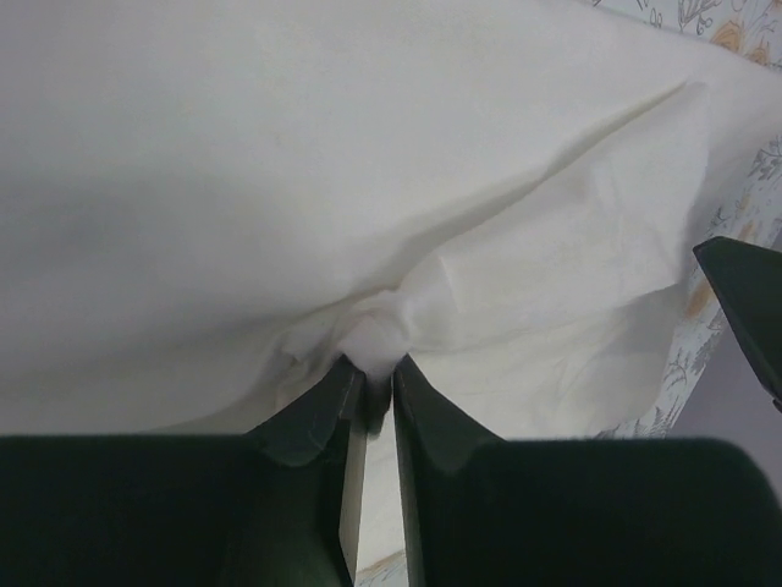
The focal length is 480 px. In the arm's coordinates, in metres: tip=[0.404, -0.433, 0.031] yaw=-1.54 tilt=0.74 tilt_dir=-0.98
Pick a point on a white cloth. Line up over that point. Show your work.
White cloth: at (226, 170)
Where the gripper would land: (370, 350)
Offset right in the image ~ -0.036 m
Offset up in the image ~ 0.061 m
Image right, in the arm's axes = (cos(yaw), sin(yaw)) = (cos(-1.54), sin(-1.54)) = (0.031, -1.000)
Image up, in the arm's axes = (-sin(yaw), cos(yaw)) = (1.000, 0.031)
Move = offset right * image right + offset up * image up = -0.036 * (0.031, -1.000) + 0.061 * (1.000, 0.031) = (0.060, 0.038) m
New position = tip + move = (0.404, -0.433) + (0.060, 0.038) = (0.464, -0.395) m
Distance to move = sqrt(0.060**2 + 0.038**2) = 0.071 m
Lined up before the move (within 0.02 m)? 0.071 >= 0.02, so no
